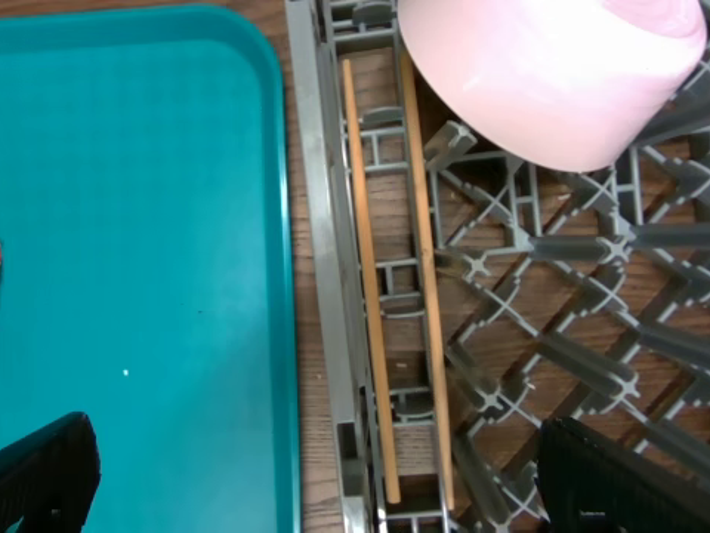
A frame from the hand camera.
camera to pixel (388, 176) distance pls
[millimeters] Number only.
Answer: 274
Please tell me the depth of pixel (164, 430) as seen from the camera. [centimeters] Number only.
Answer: 28.5
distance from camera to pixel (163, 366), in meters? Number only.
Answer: 0.283
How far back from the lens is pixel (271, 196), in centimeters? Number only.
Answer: 27.5
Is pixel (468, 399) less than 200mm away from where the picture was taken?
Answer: no
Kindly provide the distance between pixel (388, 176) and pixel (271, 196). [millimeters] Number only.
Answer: 68
